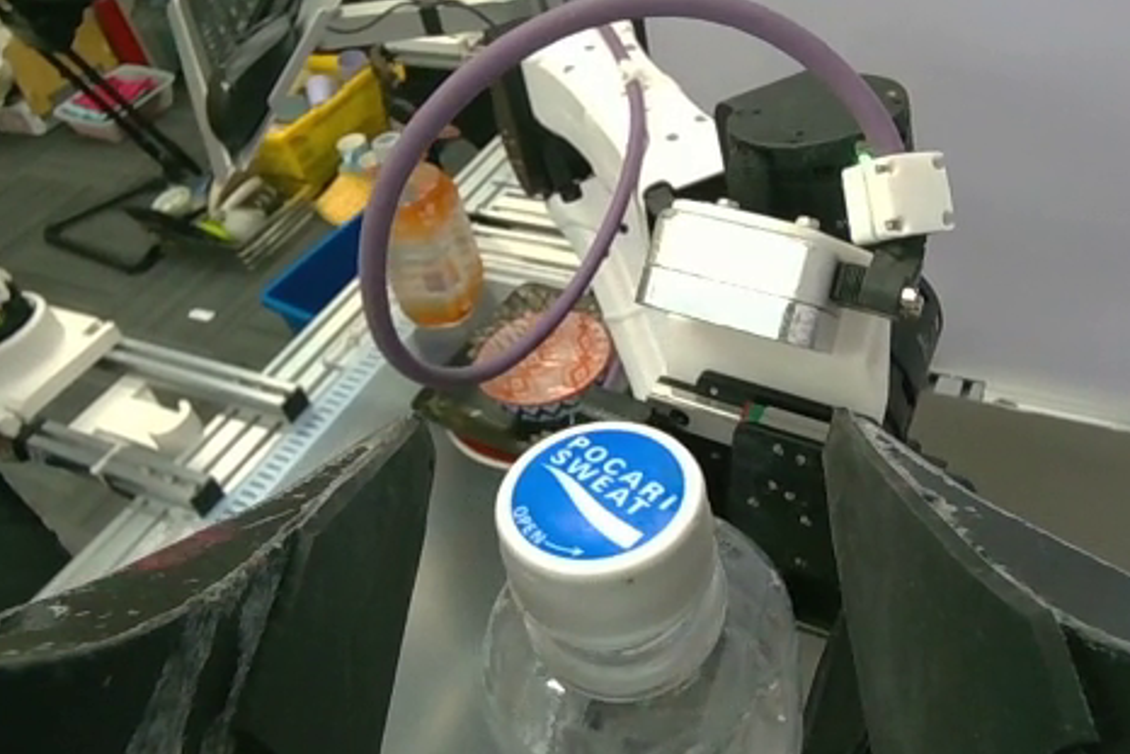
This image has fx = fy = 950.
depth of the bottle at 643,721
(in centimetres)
15.0 cm.

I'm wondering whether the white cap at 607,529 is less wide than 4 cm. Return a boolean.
True

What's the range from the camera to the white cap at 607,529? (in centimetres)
12.5 cm.

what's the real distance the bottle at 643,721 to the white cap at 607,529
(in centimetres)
4.4 cm.

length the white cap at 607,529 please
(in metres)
0.041 m.

